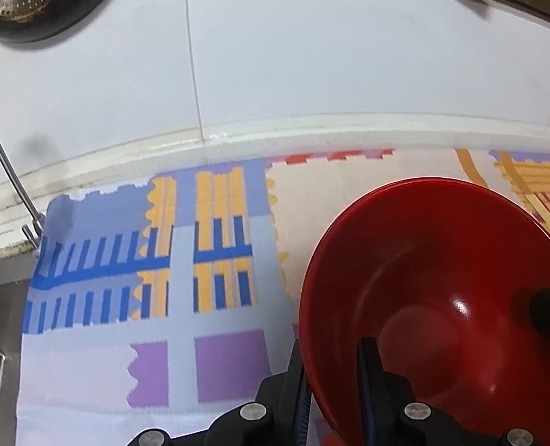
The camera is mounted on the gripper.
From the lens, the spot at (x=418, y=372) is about 0.13 m away.
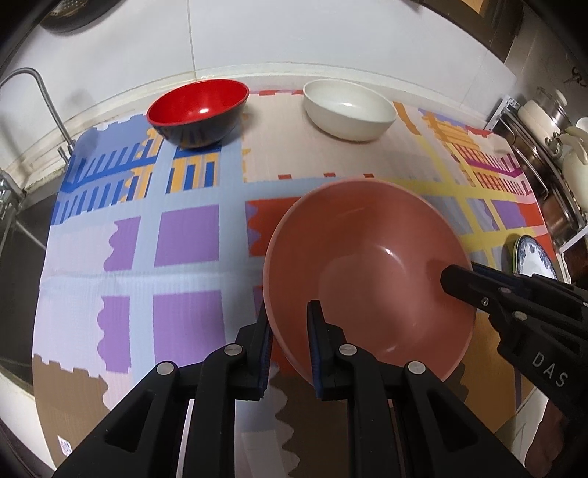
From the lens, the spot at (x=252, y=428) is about 0.12 m away.
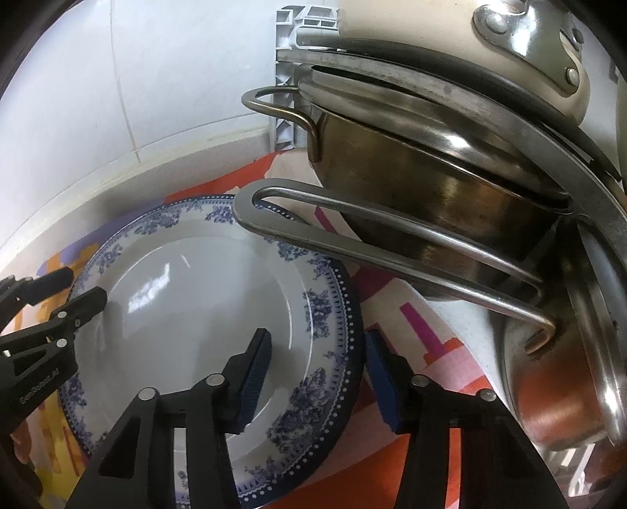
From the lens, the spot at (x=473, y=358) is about 0.11 m away.
